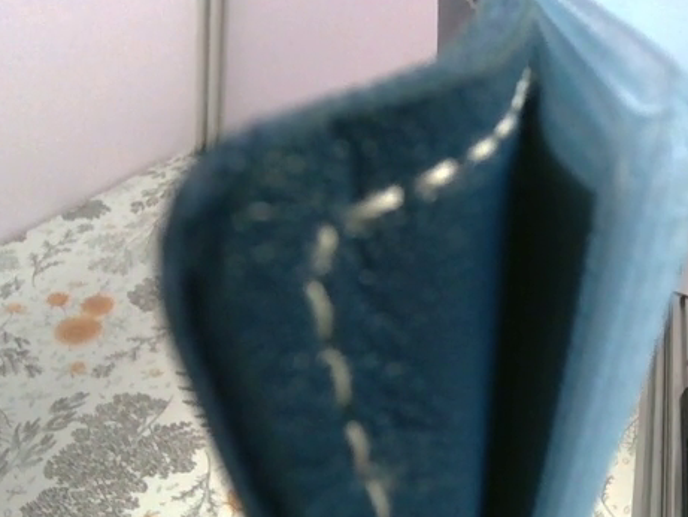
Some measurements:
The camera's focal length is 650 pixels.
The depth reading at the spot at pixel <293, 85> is 94.8 cm.
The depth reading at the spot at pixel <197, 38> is 94.3 cm.
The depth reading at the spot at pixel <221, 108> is 101.6 cm.
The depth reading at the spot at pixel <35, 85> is 72.9 cm.
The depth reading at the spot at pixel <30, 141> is 74.9 cm.
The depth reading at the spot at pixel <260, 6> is 91.6 cm.
